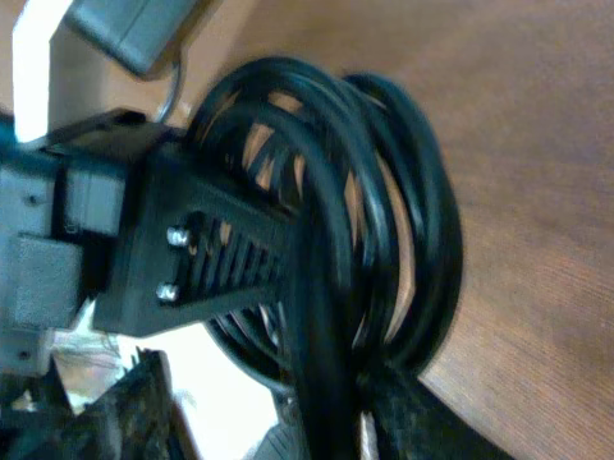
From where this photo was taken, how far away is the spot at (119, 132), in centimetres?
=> The spot at (119, 132) appears at a camera distance of 12.3 cm.
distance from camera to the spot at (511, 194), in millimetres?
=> In this image, the depth of the spot at (511, 194) is roughly 267 mm.
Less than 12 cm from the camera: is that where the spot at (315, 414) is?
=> yes
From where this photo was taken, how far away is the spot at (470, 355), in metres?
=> The spot at (470, 355) lies at roughly 0.245 m from the camera.
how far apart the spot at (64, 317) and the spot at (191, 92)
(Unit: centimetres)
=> A string stretched from the spot at (64, 317) to the spot at (191, 92) would measure 78.2 cm.
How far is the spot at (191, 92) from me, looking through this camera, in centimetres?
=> In this image, the depth of the spot at (191, 92) is roughly 80.5 cm.
